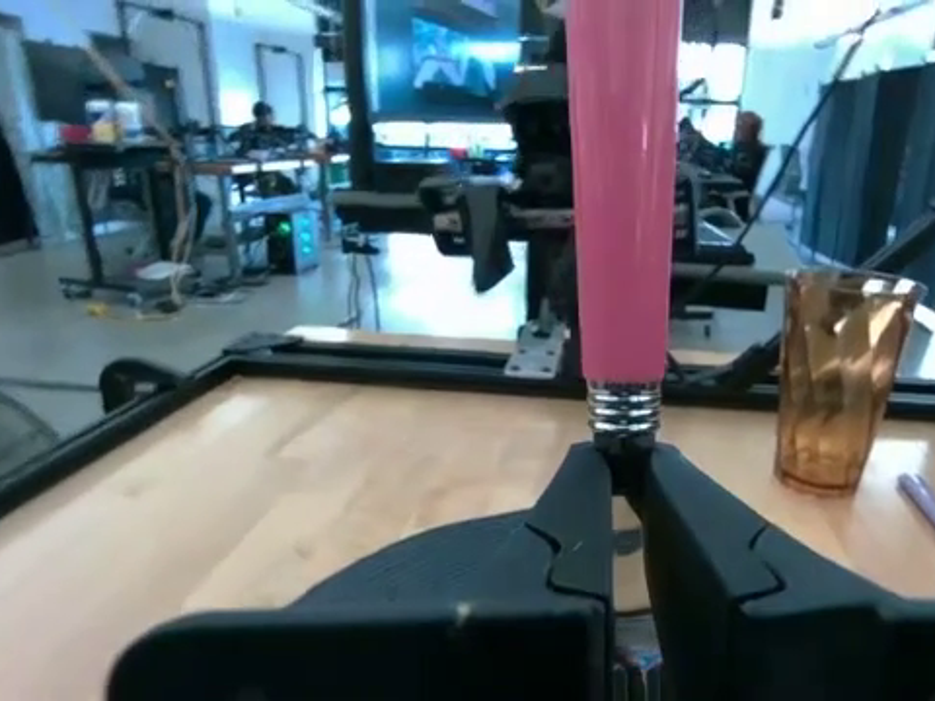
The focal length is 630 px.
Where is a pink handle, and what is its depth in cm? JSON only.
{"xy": [622, 30], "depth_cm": 8.9}
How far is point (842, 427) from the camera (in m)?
0.447
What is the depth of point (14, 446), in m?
1.314
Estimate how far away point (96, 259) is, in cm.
410.8
